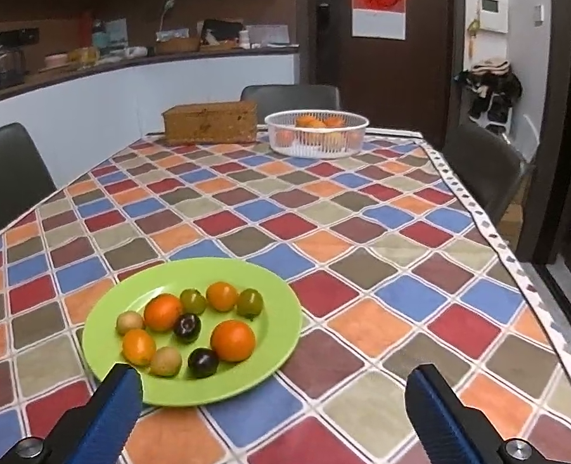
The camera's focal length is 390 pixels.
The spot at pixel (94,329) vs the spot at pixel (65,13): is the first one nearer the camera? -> yep
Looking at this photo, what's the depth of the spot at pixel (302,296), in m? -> 0.43 m
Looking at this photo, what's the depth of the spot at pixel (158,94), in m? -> 2.03 m
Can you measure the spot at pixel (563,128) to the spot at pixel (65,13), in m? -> 2.76 m
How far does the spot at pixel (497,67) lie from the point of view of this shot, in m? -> 1.81 m
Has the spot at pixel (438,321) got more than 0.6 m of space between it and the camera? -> nope
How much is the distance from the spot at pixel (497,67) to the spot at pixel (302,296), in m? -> 2.06 m
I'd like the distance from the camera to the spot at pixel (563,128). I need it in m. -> 1.51 m
